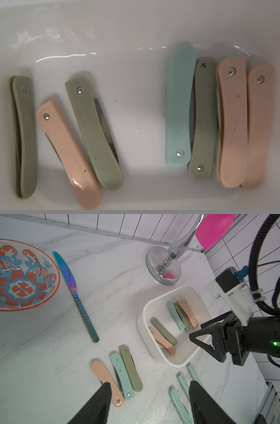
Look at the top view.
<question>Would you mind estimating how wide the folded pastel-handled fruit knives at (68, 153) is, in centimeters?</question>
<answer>Somewhere near 2.1 centimeters.</answer>
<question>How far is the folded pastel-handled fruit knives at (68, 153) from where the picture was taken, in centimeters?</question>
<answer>It's roughly 17.0 centimeters from the lens.</answer>
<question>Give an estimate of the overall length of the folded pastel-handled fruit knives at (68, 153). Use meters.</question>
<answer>I'd put the folded pastel-handled fruit knives at (68, 153) at 0.099 meters.</answer>
